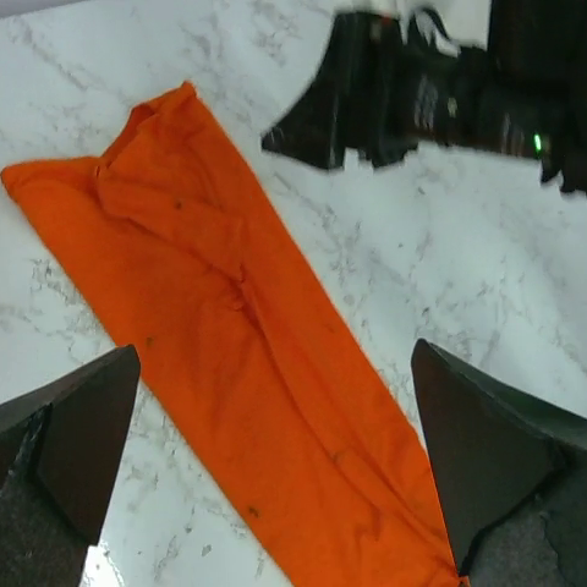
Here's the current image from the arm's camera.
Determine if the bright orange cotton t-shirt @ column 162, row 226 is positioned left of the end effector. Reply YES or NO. YES.
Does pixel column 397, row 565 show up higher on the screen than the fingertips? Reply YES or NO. NO.
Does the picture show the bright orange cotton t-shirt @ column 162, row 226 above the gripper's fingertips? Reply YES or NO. YES.
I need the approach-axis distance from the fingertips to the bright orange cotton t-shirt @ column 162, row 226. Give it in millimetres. 270 millimetres along the approach axis.
